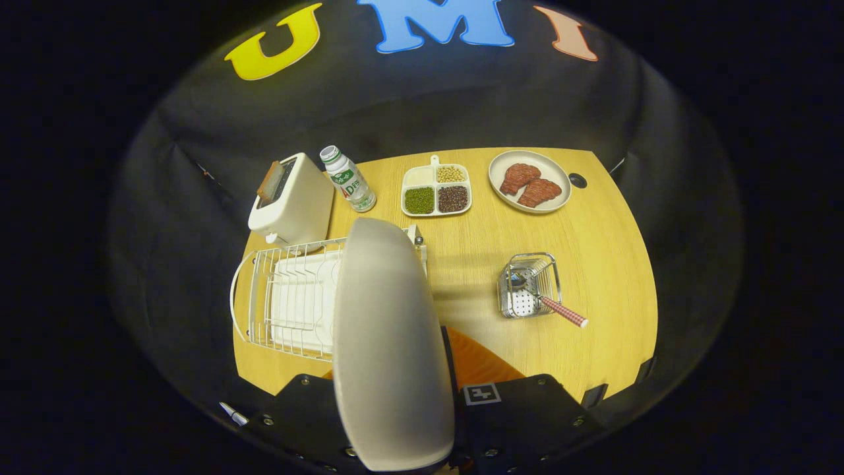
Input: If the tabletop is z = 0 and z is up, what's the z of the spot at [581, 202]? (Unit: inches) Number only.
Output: 0.0
